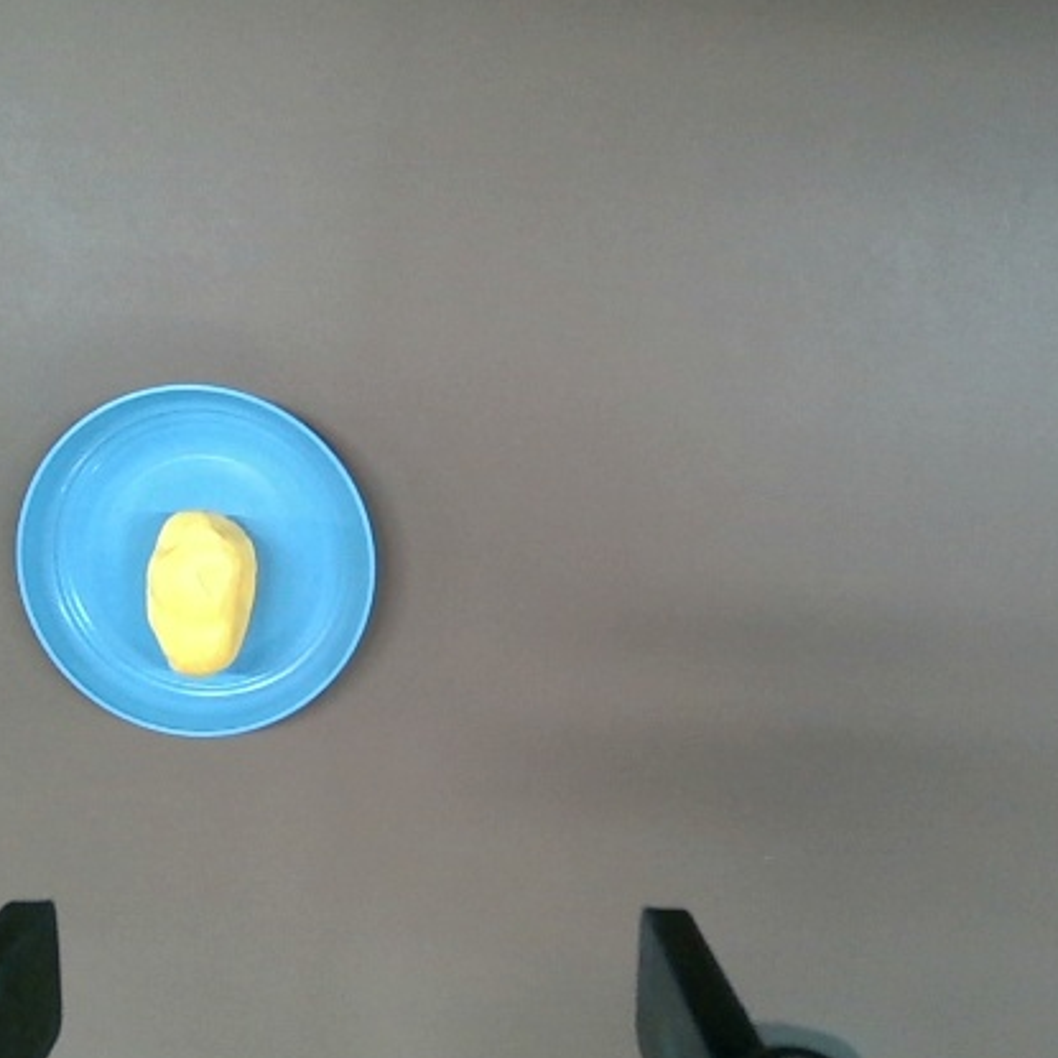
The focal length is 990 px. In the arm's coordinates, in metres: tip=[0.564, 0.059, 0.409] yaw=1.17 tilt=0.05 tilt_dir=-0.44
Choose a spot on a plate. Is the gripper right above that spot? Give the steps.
Plate: at (154, 452)
Going straight down, the gripper lands at: (400, 554)
Offset right in the image: about -0.136 m
Offset up in the image: about 0.061 m
Image right, in the arm's axes = (cos(yaw), sin(yaw)) = (cos(1.17), sin(1.17)) = (0.390, 0.921)
Image up, in the arm's axes = (-sin(yaw), cos(yaw)) = (-0.921, 0.390)
Move = offset right * image right + offset up * image up = -0.136 * (0.390, 0.921) + 0.061 * (-0.921, 0.390) = (-0.109, -0.101) m
Goal = tip + move = (0.564, 0.059) + (-0.109, -0.101) = (0.455, -0.042) m
Distance to move = sqrt((-0.109)^2 + (-0.101)^2) = 0.149 m
Lined up (within 0.02 m)? 0.149 >= 0.02, so no
